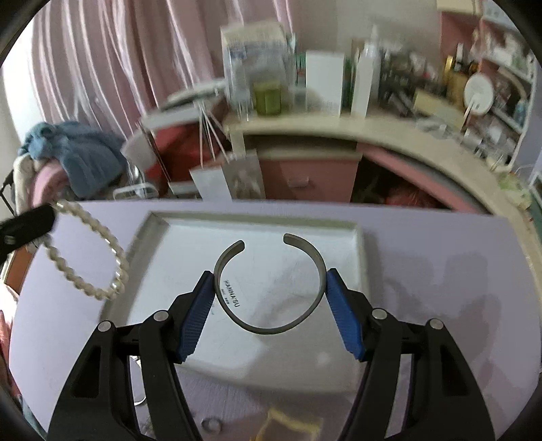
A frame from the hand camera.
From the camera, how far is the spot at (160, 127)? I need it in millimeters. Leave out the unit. 488
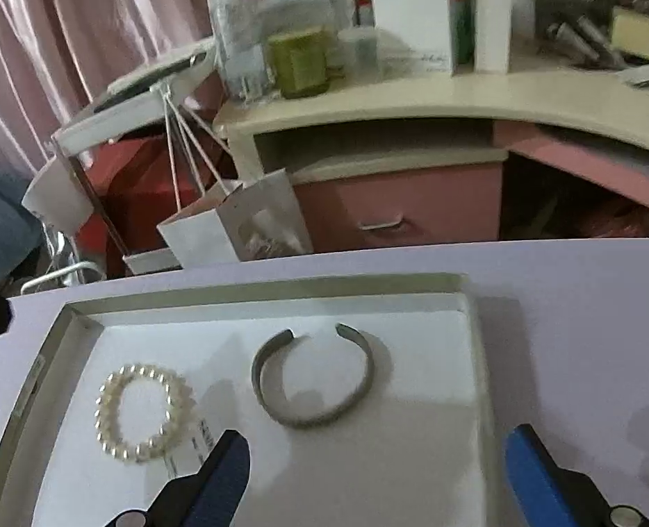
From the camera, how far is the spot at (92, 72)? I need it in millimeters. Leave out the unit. 801
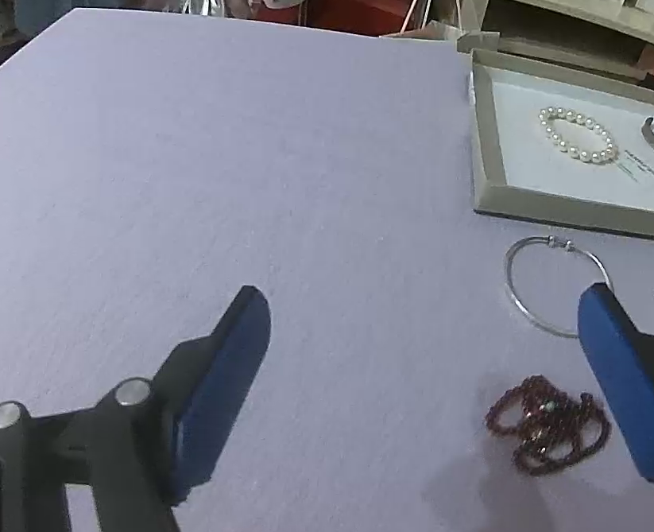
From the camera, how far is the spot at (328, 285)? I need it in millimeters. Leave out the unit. 258
